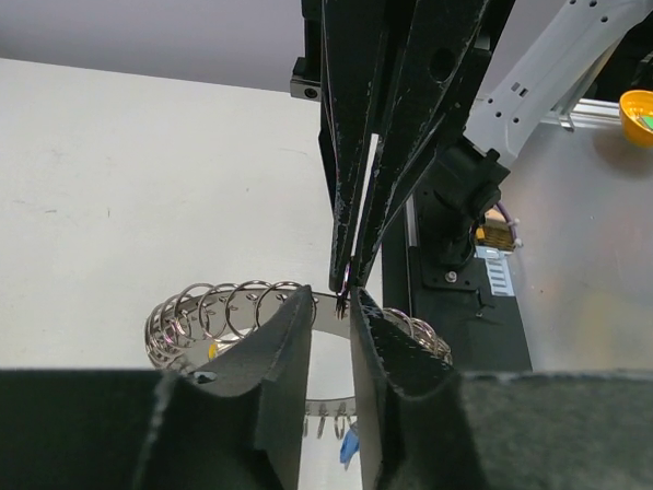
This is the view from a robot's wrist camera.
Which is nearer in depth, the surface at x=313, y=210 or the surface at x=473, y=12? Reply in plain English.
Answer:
Looking at the surface at x=313, y=210 and the surface at x=473, y=12, what sits nearer the lens is the surface at x=473, y=12.
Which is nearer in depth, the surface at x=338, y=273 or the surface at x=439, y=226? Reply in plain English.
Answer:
Looking at the surface at x=338, y=273 and the surface at x=439, y=226, what sits nearer the lens is the surface at x=338, y=273.
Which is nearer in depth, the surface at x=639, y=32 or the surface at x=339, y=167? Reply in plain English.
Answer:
Looking at the surface at x=639, y=32 and the surface at x=339, y=167, what sits nearer the lens is the surface at x=339, y=167.
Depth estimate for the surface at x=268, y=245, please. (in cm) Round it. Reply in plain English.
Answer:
The photo places the surface at x=268, y=245 at a depth of 53 cm.
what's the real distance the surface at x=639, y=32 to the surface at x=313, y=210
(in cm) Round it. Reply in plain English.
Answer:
The actual distance between the surface at x=639, y=32 and the surface at x=313, y=210 is close to 182 cm.
